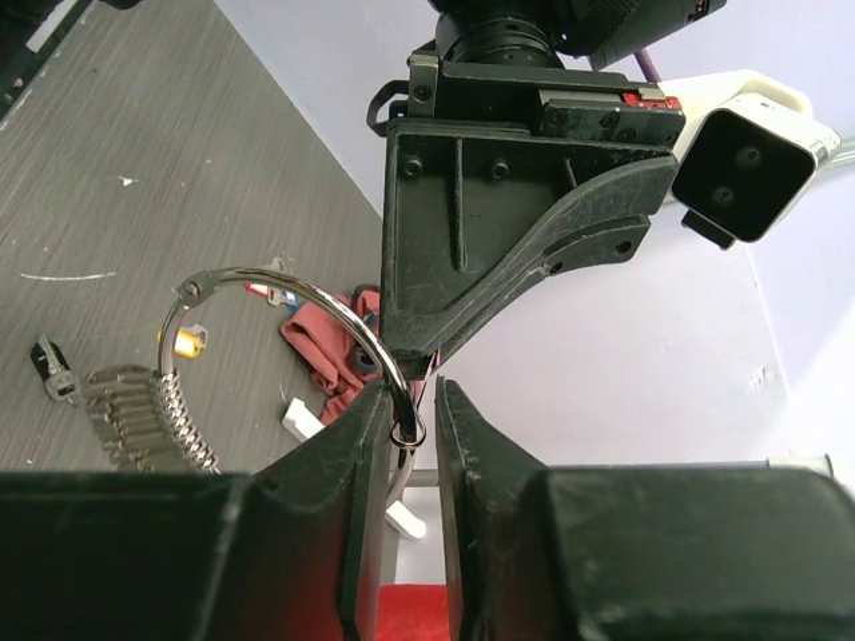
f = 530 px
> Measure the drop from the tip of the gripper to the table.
37.3 cm
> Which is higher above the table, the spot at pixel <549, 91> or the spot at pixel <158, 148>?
the spot at pixel <549, 91>
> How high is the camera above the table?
44.0 cm
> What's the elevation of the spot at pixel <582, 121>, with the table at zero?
42.8 cm
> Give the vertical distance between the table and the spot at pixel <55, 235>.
0.0 cm
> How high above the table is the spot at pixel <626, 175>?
43.8 cm
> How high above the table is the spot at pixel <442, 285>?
38.3 cm
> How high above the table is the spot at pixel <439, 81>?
38.8 cm
